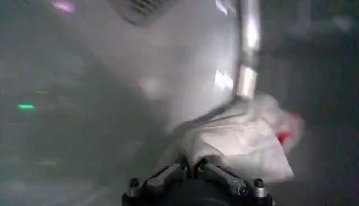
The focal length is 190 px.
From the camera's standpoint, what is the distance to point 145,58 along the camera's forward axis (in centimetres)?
22.4

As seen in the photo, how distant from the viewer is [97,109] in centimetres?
21.6

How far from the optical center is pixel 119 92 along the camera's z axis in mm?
220

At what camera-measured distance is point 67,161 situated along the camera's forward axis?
0.21 meters

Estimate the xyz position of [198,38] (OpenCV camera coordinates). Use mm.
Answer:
(24, -84, 232)

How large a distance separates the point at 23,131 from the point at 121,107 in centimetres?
10.6

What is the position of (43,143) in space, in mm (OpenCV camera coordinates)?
(-153, 44, 206)

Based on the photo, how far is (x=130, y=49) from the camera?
218mm

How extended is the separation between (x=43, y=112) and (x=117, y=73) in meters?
0.09

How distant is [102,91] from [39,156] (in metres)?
0.10

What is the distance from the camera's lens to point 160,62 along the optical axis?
229 millimetres

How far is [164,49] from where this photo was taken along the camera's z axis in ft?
0.75

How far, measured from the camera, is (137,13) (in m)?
0.21

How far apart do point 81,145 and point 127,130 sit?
0.184 ft

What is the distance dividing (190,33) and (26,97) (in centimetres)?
19.9

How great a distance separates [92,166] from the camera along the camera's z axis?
221 millimetres

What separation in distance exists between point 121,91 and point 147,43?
64 mm

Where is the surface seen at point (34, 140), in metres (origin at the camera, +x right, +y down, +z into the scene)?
(-0.161, 0.039, 0.203)
